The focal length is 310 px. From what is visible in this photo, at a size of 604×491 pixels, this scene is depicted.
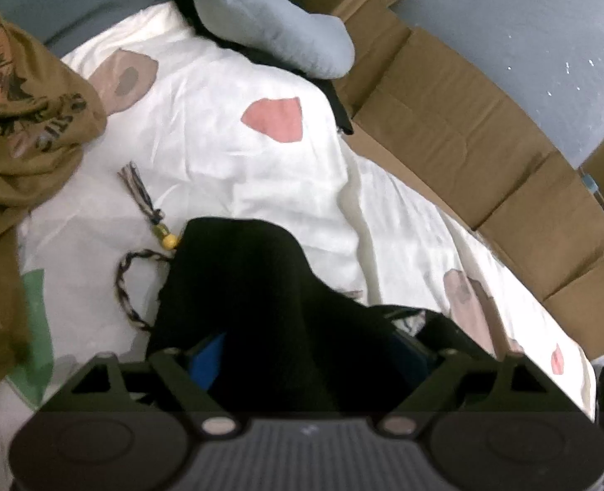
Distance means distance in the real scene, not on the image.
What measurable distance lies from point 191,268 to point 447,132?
1.552 feet

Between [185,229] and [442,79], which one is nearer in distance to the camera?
[185,229]

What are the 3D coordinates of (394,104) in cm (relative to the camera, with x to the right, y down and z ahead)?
(15.9, -24.8, 47.6)

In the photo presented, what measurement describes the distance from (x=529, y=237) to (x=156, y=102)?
58.5 centimetres

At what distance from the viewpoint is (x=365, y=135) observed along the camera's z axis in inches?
20.20

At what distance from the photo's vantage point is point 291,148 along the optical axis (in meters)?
0.293

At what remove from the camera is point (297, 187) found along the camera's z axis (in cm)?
28.8

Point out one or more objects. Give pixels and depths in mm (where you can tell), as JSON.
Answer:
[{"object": "black garment", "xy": [250, 293]}, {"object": "grey neck pillow", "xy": [279, 31], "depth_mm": 285}, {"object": "crumpled brown shirt", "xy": [25, 115]}, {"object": "yellow bead", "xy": [170, 241], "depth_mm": 197}]

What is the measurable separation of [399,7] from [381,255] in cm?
45.8

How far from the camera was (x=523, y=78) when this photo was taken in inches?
14.25

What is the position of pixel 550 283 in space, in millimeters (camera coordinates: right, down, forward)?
(466, 66, 432)

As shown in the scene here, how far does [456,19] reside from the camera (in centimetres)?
36.6

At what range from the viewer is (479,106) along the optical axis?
405 millimetres

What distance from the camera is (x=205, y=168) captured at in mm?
243

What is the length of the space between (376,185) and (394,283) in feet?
0.459

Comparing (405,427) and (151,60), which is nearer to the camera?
(405,427)

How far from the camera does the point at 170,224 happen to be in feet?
0.686

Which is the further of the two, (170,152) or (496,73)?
(496,73)
